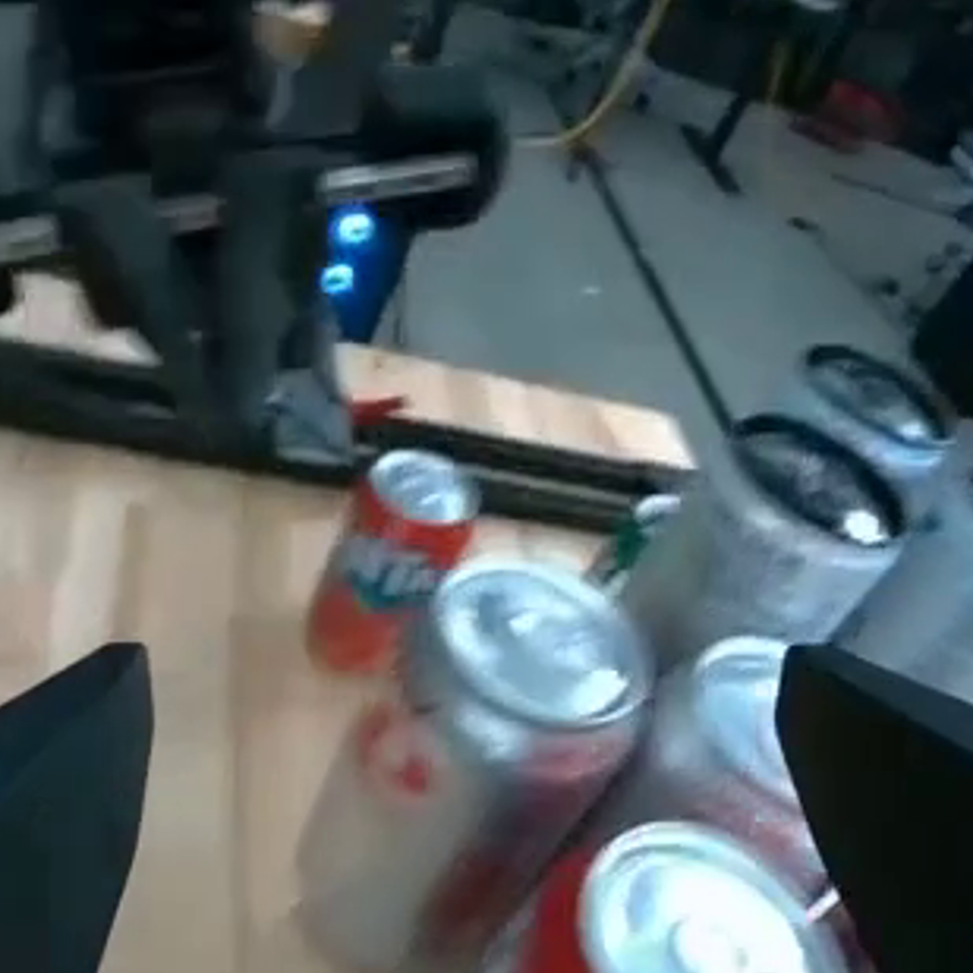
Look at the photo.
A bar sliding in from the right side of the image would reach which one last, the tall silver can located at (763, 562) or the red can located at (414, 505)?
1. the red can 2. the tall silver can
1
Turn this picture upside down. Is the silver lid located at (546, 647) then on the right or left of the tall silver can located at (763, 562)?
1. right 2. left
1
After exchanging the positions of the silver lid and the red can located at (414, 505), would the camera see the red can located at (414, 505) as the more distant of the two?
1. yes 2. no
2
